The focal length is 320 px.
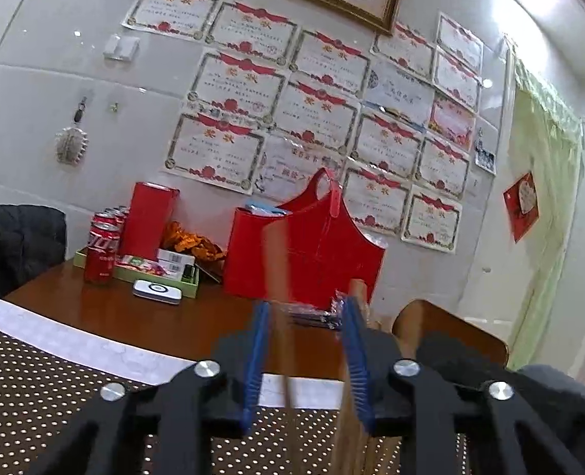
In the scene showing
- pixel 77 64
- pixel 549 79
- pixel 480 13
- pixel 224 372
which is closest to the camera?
pixel 224 372

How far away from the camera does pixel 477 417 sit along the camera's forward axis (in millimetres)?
62

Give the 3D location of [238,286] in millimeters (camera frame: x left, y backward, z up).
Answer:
(135, -781, -122)

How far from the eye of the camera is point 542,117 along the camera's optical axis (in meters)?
1.236

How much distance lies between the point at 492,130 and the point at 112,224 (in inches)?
57.33

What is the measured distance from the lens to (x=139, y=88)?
792 millimetres

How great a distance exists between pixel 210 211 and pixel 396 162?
0.646 metres

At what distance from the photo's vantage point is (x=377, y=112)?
995mm

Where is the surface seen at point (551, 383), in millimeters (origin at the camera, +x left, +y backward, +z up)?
(-502, -415, -292)

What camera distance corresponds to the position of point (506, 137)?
117.8cm

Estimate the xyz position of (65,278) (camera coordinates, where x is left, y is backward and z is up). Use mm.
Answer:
(436, -492, -81)

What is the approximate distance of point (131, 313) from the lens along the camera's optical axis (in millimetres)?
479

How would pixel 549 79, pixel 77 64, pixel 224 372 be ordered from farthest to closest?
pixel 549 79 > pixel 77 64 > pixel 224 372

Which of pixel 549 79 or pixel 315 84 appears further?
pixel 549 79

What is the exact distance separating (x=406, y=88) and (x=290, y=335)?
0.933 m

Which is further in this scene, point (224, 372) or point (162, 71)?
point (162, 71)

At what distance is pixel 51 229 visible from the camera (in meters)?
0.545

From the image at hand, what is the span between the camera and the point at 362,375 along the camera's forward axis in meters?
0.081

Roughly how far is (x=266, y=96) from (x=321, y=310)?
64.2cm

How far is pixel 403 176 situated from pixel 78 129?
1.085 m

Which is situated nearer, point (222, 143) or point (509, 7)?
point (222, 143)

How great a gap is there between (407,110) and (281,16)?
0.553 m

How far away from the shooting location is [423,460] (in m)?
0.048
